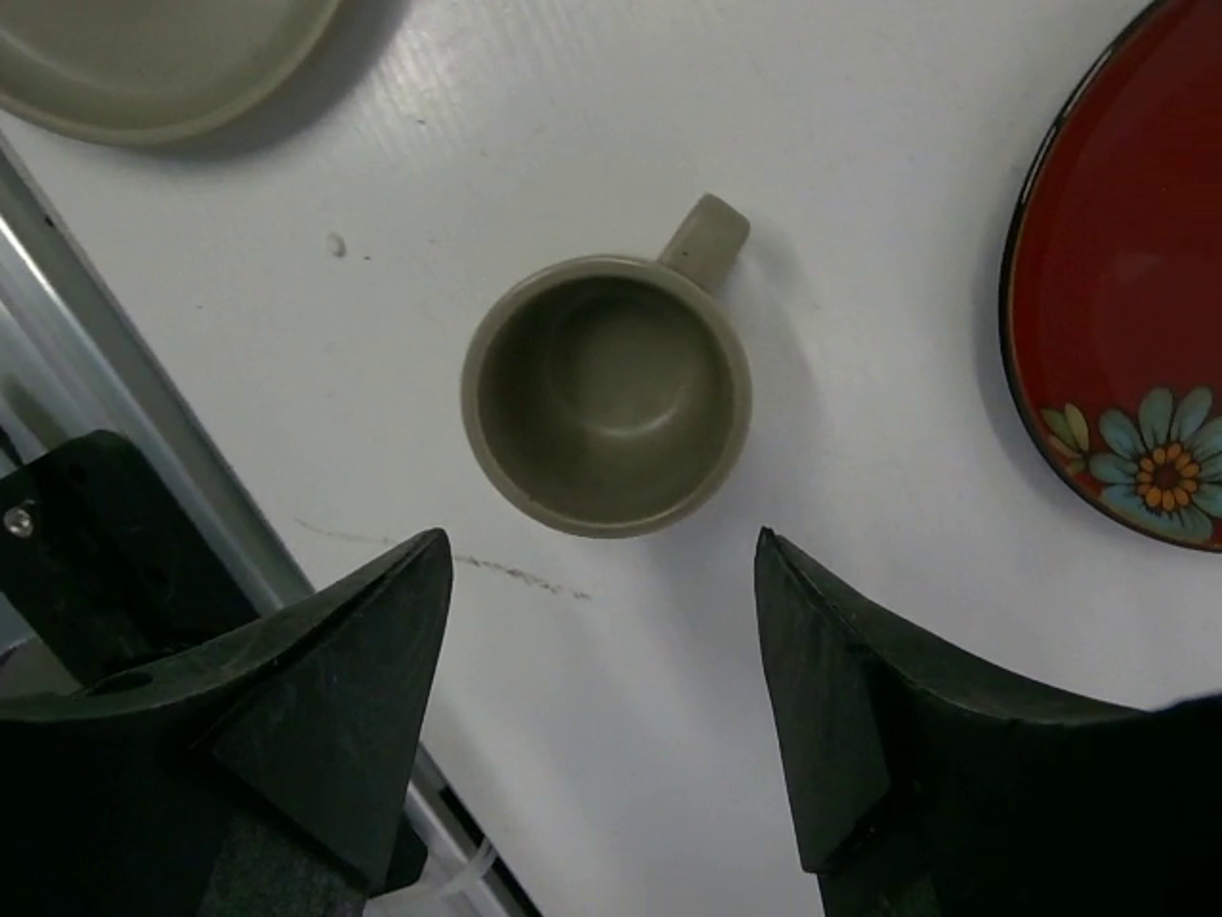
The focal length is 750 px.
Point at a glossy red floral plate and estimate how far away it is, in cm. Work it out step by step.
Location: (1114, 253)
Edges: (1112, 48), (1112, 516)
Size in the image = 516 - 48 = 468 px
Actual size: about 11.9 cm
Distance = focal length * actual size / size in the image = 750 * 11.9 / 468 = 19.1 cm
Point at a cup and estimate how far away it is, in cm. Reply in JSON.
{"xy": [604, 373], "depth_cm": 22.0}
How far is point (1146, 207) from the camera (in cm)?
19.0
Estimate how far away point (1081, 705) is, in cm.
6.7
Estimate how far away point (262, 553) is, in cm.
25.3
